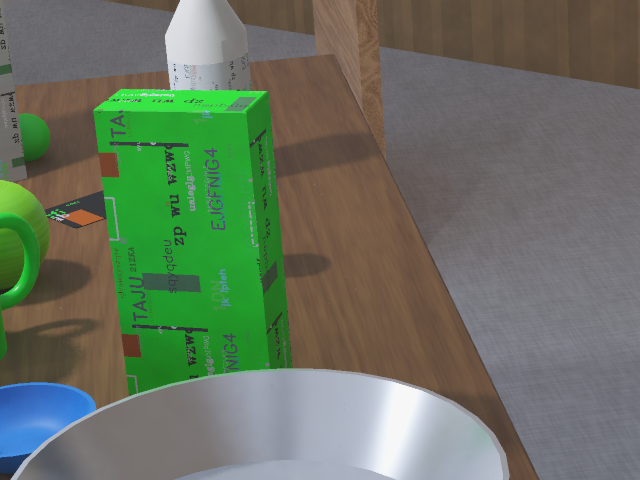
Question: Say the depth of the box at (193, 233). Tell me briefly.
Answer: 955 mm or so.

Question: For this photo, is point (467, 132) or point (21, 221) closer to the camera? Tell me briefly.
Answer: That would be point (21, 221).

Question: From where this photo was taken, how far away is point (348, 475)? Tell me briefly.
Answer: 892 mm, roughly.

Question: I'm wondering how far the box at (193, 233) is from point (290, 244). Tell me briefly.
Answer: They're about 266 mm apart.

Question: Given 1900 mm, is point (560, 77) nearer the camera than that? Answer yes or no.
Answer: No

Question: Seen from the camera, which is farther off, point (290, 244) or point (549, 83)? Tell me briefly.
Answer: Point (549, 83), it's more distant.

